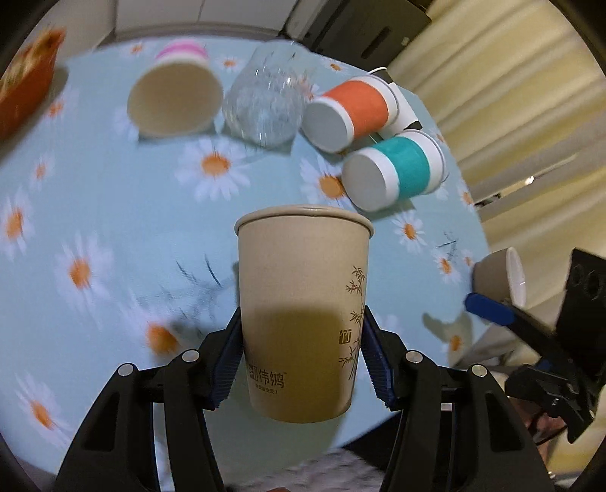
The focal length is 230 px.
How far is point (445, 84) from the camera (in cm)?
65.0
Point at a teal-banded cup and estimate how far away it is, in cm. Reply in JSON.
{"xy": [402, 166], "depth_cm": 17.5}
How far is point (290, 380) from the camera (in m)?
0.082
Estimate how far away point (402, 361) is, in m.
0.075
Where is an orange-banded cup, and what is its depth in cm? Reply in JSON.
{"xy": [360, 106], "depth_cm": 17.9}
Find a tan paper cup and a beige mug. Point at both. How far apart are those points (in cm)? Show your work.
Tan paper cup: pixel (303, 257), depth: about 8.4 cm
Beige mug: pixel (499, 279), depth: about 22.9 cm
Difference in the image plane: about 26.1 cm
Depth difference = 22.9 - 8.4 = 14.5 cm
Straight-line distance = sqrt(difference in the image plane^2 + depth difference^2) = sqrt(26.1^2 + 14.5^2) = 29.9 cm
